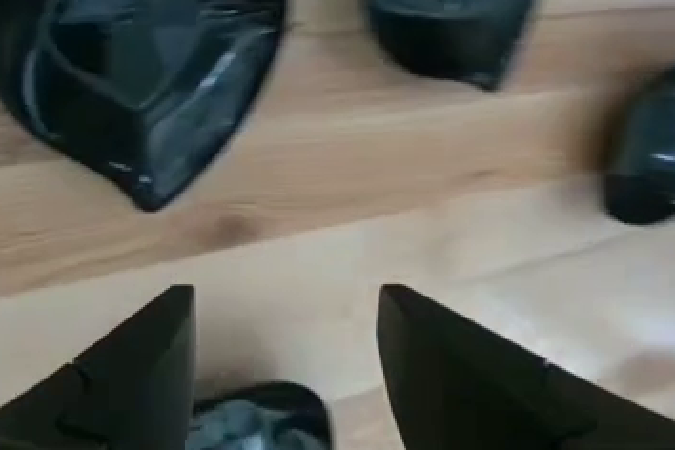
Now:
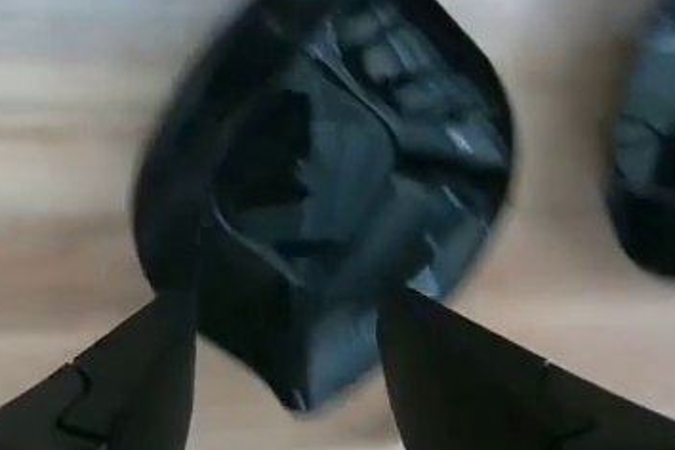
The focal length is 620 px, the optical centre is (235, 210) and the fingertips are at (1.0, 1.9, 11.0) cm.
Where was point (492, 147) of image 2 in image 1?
out of view
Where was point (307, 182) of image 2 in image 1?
[125, 22]
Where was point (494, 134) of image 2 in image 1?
out of view
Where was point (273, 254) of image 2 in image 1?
[109, 84]
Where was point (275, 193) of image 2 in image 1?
[100, 32]
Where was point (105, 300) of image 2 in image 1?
out of view
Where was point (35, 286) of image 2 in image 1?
out of view
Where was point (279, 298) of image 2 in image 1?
[121, 121]
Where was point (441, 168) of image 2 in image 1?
out of view
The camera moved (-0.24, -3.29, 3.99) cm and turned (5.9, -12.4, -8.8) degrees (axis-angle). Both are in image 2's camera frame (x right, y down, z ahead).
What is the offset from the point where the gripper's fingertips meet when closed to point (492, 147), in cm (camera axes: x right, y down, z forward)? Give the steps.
Match in image 1: out of view, so can't triangulate
Estimated depth ≈ 14.3 cm
Right of the camera = (x - centre x) · depth / focal length = (492 - 235) · 14.3 / 620 = 5.9 cm
Down from the camera = (y - centre y) · depth / focal length = (147 - 210) · 14.3 / 620 = -1.5 cm
Offset = (right, down, depth) - fingertips = (5.9, -1.5, 14.3) - (1.0, 1.9, 11.0) = (4.9, -3.4, 3.3) cm
If I closed now, would that point be between the fingertips? no
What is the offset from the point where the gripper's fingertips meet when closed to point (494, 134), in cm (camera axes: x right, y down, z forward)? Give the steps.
Match in image 1: out of view, so can't triangulate
Estimated depth ≈ 14.3 cm
Right of the camera = (x - centre x) · depth / focal length = (494 - 235) · 14.3 / 620 = 6.0 cm
Down from the camera = (y - centre y) · depth / focal length = (134 - 210) · 14.3 / 620 = -1.8 cm
Offset = (right, down, depth) - fingertips = (6.0, -1.8, 14.3) - (1.0, 1.9, 11.0) = (5.0, -3.7, 3.3) cm
If I closed now, would that point be between the fingertips? no
